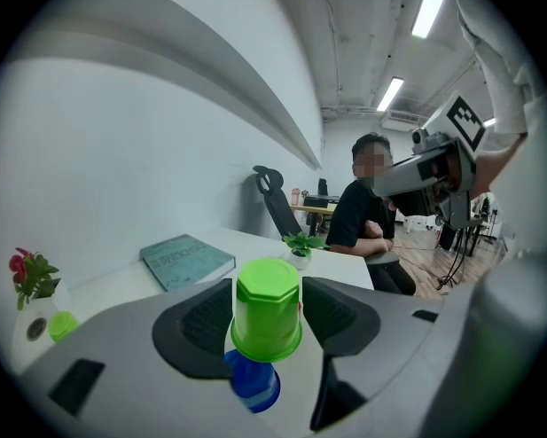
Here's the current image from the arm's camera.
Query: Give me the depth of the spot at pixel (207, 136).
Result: Its depth is about 18.0 in.
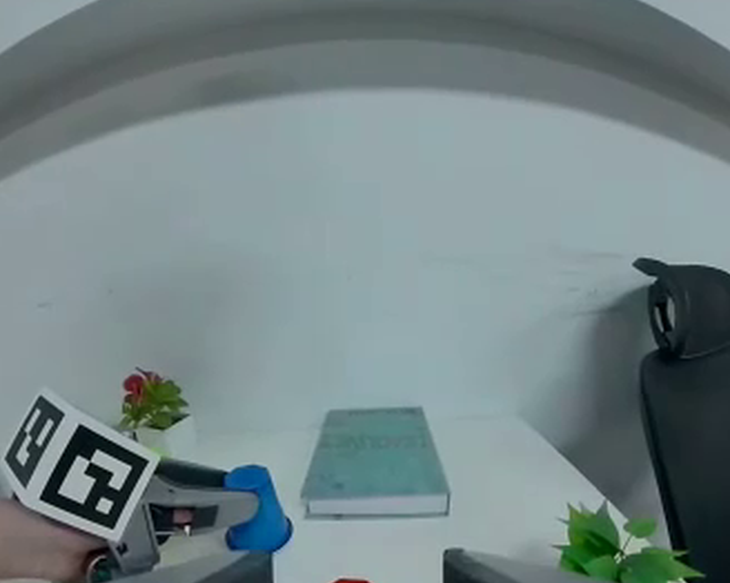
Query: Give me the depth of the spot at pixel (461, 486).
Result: Its depth is about 14.7 in.
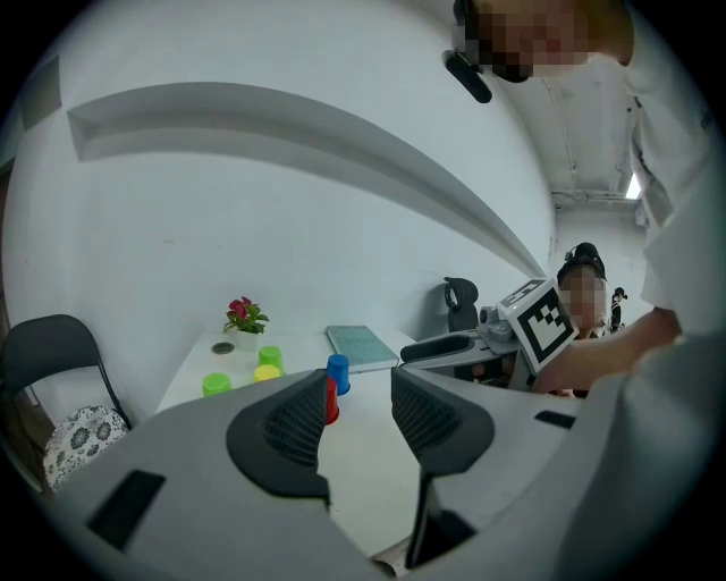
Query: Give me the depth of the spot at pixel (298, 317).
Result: Its depth is about 23.2 in.
